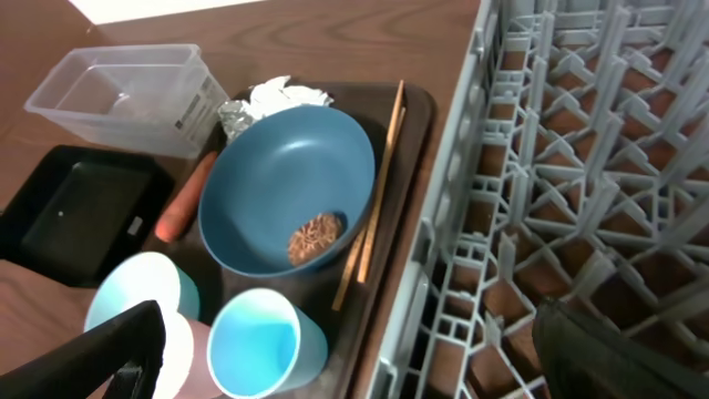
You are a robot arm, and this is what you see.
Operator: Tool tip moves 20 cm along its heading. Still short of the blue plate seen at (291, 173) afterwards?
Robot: Yes
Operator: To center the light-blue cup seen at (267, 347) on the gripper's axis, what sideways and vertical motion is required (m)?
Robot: 0.077 m to the left, 0.187 m down
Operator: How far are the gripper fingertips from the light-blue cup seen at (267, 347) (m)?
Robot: 0.261 m
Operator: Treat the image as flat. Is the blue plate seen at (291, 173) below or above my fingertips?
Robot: Above
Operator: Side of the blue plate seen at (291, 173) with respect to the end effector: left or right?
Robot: Left
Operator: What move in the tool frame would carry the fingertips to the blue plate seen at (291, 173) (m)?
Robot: 0.073 m to the left, 0.082 m down, 0.334 m forward
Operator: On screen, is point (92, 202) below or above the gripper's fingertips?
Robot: Above
